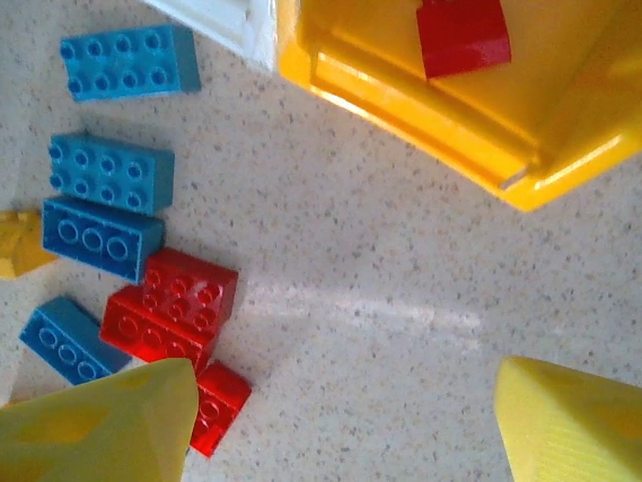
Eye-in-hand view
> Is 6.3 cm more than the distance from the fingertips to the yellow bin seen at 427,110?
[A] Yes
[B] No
[B] No
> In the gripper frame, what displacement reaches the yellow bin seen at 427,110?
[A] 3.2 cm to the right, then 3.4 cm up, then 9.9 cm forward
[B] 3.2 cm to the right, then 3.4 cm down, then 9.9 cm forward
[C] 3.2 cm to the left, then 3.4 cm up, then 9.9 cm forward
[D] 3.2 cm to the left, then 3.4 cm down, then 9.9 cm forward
[A] 3.2 cm to the right, then 3.4 cm up, then 9.9 cm forward
